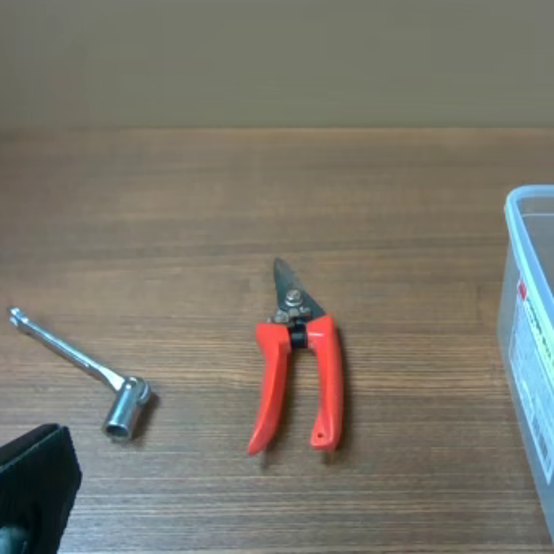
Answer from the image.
Say whether the red pliers is left of the gripper. Write 1 for yes and 0 for no.
Answer:
1
How far does the hand have to reach forward to get level with the red pliers? I need it in centimetres. Just the number.
Answer:
21.6
